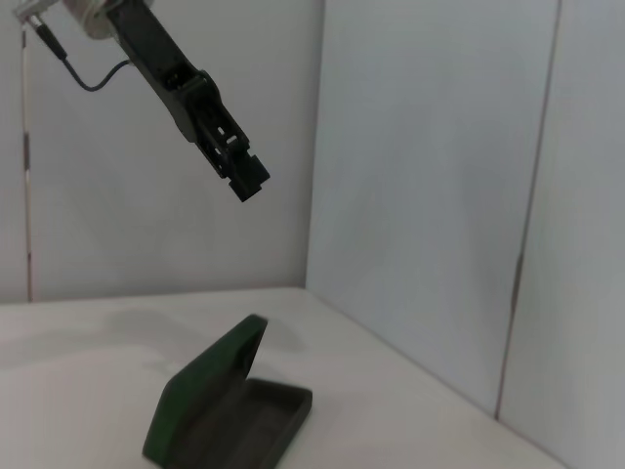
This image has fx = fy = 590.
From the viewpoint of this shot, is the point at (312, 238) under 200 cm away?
Yes
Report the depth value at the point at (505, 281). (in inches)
21 in
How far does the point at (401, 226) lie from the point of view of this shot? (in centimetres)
68 cm
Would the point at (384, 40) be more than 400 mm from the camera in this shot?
Yes
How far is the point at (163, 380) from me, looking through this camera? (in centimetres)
57 cm
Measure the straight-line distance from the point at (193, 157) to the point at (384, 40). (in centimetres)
30 cm
